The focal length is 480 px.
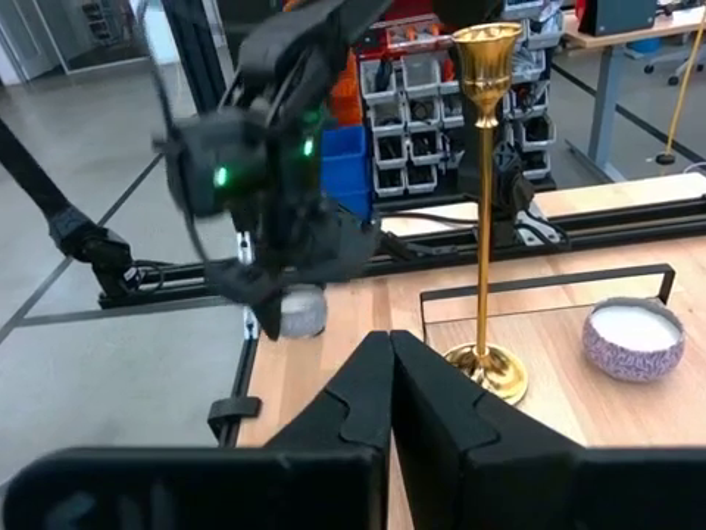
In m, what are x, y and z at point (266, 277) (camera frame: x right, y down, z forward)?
(-0.073, 0.010, 0.399)

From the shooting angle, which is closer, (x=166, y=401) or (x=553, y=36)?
(x=166, y=401)

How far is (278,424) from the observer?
53.3cm

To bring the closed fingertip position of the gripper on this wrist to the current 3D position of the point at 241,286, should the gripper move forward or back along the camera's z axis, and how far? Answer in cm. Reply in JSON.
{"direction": "forward", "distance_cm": 27.6}

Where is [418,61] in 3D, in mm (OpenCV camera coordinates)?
(289, -902, 2110)

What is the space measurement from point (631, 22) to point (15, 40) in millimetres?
6243

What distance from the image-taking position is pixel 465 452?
2.25 inches

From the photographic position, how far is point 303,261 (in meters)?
0.419

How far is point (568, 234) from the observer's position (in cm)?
70.8

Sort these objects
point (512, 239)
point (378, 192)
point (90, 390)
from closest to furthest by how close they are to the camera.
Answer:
point (512, 239)
point (90, 390)
point (378, 192)

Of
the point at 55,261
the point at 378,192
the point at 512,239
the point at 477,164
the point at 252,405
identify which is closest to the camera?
the point at 252,405

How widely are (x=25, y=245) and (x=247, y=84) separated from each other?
3192mm

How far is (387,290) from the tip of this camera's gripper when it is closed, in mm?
592

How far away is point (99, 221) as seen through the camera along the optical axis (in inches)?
115.11

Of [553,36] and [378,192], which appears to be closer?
[553,36]

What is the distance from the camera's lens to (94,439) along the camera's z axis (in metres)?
1.591

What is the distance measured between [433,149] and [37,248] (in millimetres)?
2421

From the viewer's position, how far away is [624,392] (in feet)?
1.088

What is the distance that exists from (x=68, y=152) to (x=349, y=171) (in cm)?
316.2

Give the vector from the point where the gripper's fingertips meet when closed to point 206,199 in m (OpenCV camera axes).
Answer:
(-0.115, -0.067, 0.237)

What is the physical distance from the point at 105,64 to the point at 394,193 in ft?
17.196

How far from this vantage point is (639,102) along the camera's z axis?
329.4cm

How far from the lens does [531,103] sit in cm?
212.0

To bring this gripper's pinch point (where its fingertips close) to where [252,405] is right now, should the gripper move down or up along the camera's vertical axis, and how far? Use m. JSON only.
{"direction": "down", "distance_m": 0.145}

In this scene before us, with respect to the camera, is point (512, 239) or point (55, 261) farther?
point (55, 261)

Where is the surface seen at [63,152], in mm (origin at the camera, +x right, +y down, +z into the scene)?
(-2584, -1007, 4150)

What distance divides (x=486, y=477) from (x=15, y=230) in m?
3.809
